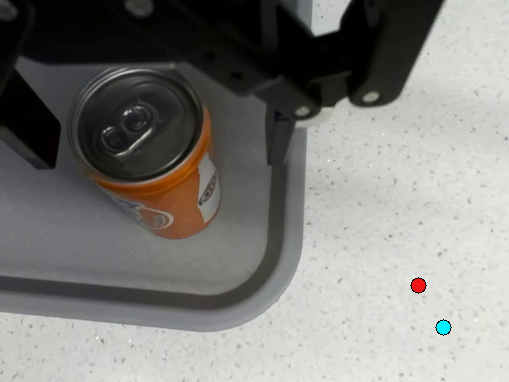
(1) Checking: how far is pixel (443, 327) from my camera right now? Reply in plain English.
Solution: The distance from the camera to pixel (443, 327) is 23.2cm.
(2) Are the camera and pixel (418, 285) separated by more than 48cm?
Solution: nope
